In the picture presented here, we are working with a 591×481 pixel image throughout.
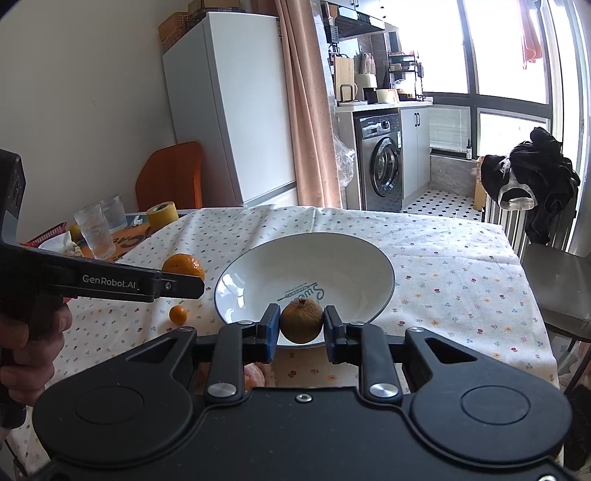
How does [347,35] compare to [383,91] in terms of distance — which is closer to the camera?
[383,91]

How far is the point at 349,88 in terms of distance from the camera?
1590 millimetres

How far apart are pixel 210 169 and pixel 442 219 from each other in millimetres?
1041

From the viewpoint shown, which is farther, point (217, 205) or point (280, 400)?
point (217, 205)

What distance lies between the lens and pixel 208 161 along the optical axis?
3.880ft

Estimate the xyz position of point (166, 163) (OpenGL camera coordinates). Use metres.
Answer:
(-0.684, 0.402, -1.213)

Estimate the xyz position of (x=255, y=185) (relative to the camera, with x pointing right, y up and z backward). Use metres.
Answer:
(-0.210, 0.258, -1.180)

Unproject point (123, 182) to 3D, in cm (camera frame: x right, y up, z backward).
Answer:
(-94.5, 32.3, -119.8)

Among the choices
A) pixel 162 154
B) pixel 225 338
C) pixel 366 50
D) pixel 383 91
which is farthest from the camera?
pixel 366 50

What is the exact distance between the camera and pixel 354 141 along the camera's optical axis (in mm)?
1579

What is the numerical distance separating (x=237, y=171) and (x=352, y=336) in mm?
1092

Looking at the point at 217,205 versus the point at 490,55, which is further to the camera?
the point at 490,55

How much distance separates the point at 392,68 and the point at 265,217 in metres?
2.621

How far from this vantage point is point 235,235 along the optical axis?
520 mm

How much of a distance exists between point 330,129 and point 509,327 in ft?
4.147

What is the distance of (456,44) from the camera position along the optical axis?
180.9 cm

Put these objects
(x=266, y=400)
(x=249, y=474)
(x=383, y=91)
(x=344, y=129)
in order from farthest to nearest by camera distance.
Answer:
(x=383, y=91), (x=344, y=129), (x=266, y=400), (x=249, y=474)

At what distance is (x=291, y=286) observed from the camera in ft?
1.154

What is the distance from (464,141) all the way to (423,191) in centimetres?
68.6

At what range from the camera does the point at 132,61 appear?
1006 millimetres

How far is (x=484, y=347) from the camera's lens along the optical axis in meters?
0.217

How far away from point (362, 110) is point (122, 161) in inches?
56.79

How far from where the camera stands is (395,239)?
1.413 feet
